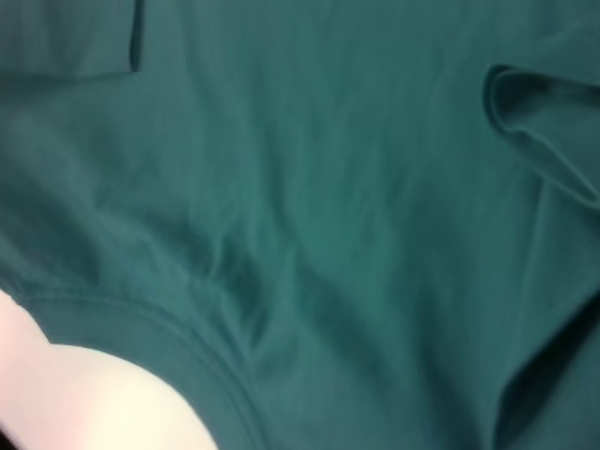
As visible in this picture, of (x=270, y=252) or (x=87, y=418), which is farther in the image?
(x=87, y=418)

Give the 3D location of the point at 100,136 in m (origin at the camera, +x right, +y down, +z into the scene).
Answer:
(-0.105, -0.047, 0.404)

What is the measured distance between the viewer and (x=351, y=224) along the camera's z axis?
0.298 m

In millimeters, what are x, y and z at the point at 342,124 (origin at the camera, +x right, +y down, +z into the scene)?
(17, -42, 311)

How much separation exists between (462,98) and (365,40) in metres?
0.053

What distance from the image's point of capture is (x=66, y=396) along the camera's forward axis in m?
0.404

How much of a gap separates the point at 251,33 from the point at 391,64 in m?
0.078

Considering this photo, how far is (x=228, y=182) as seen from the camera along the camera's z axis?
345 mm

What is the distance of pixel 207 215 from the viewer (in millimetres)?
351

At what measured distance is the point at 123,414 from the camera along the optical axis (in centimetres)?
37.2

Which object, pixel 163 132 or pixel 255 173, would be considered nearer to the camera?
pixel 255 173

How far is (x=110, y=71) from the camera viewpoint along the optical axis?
1.350 feet

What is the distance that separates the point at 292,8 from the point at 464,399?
0.184 metres

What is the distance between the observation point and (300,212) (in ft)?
1.040

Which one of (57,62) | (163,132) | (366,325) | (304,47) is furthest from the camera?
(57,62)

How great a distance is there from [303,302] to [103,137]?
164 millimetres

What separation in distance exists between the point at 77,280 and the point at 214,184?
9.7cm

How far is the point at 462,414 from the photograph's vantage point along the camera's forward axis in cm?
26.5

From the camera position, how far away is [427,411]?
26.8cm

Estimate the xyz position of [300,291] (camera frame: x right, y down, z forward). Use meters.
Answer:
(0.000, 0.027, 0.306)

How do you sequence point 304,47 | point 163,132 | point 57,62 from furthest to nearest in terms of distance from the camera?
point 57,62, point 163,132, point 304,47

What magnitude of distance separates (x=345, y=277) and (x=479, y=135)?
0.250 feet
